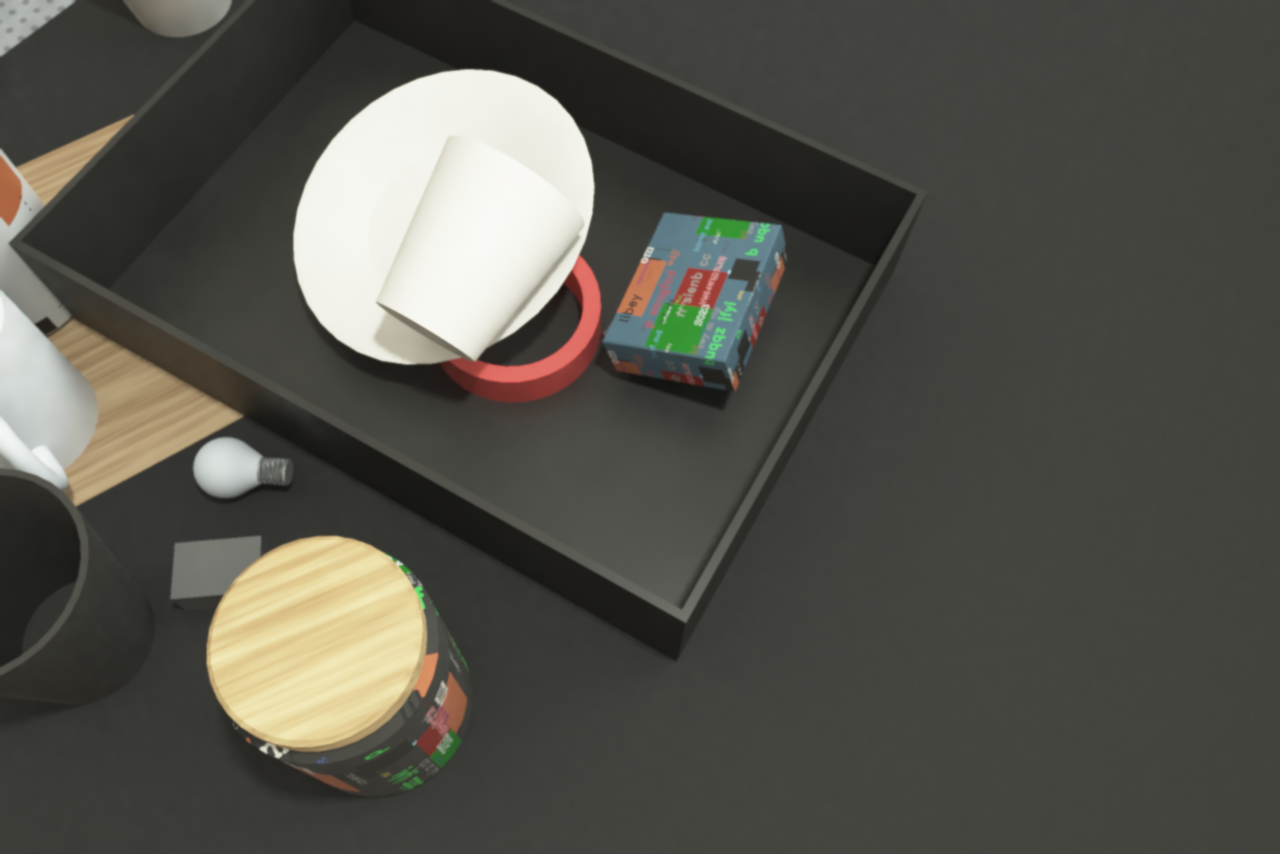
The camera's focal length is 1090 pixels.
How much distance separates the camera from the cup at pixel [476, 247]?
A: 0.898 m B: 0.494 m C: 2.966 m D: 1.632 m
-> B
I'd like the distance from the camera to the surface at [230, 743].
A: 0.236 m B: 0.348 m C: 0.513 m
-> C
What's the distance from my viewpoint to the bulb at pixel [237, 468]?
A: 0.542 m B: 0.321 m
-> A
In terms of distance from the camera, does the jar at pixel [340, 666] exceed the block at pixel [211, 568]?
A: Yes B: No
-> B
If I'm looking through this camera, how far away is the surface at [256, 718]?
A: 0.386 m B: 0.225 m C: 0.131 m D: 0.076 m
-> A
